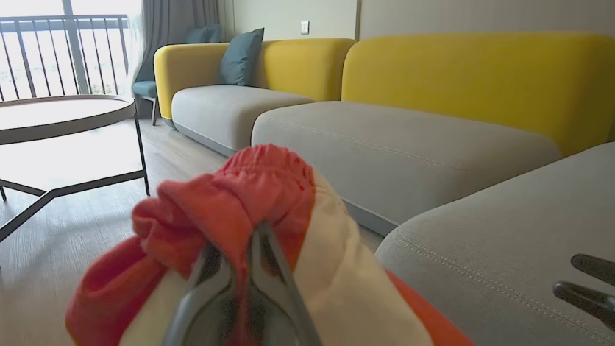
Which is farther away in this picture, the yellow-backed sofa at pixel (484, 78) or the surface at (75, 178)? The surface at (75, 178)
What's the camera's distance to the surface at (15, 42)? 9.0 ft
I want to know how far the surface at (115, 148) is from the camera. 7.4 ft
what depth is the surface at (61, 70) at 10.0 ft
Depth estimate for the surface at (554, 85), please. 4.0 ft
